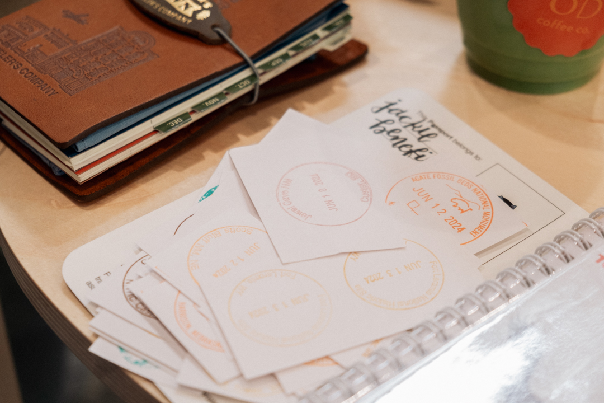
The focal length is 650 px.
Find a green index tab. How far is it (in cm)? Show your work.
Pixel: (173, 122)
Edges: (155, 129), (190, 115)
Size in pixels = sqrt((190 - 155)**2 + (129 - 115)**2) = 38 px
Actual size ~ 1.6 cm
Distance from the camera = focal length * actual size / size in pixels = 650 * 1.6 / 38 = 27.4 cm
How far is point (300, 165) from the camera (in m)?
0.271
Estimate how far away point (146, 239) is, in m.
0.247
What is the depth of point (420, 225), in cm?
25.4
